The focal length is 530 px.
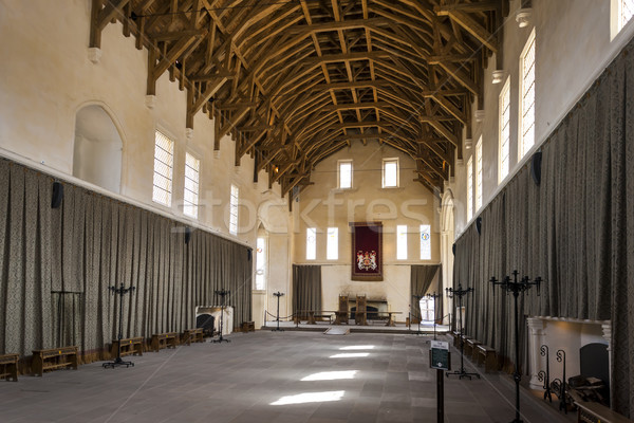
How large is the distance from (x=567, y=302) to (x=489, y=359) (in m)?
3.95

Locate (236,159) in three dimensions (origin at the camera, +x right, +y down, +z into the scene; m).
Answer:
(-3.21, -2.08, 20.84)

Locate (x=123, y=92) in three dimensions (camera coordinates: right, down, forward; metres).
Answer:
(-4.57, -2.80, 12.39)

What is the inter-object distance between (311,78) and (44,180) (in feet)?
43.5

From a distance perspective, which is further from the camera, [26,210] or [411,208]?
[411,208]

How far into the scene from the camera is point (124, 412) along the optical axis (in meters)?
6.10

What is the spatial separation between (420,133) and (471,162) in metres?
6.39

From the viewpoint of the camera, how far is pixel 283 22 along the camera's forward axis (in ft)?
56.3

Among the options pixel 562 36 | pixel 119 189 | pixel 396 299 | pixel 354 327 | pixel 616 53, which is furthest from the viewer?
pixel 396 299

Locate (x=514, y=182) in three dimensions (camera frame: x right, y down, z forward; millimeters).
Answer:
(3702, -546, 9867)

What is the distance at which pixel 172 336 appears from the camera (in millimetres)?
14266

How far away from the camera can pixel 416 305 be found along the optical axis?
28156 mm

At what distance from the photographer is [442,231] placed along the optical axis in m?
26.8

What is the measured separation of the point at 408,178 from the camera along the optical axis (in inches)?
1146

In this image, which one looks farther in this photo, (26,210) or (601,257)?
(26,210)

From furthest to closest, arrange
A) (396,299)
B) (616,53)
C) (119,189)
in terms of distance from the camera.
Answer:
1. (396,299)
2. (119,189)
3. (616,53)

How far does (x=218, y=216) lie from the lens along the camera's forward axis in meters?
19.0

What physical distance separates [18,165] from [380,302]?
22.0 meters

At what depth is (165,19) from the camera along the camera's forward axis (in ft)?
45.5

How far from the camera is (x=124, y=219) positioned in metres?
12.4

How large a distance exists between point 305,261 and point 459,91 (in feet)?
52.3

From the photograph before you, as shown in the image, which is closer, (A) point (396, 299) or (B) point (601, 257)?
(B) point (601, 257)

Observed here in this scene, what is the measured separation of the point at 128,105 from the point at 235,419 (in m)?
9.12
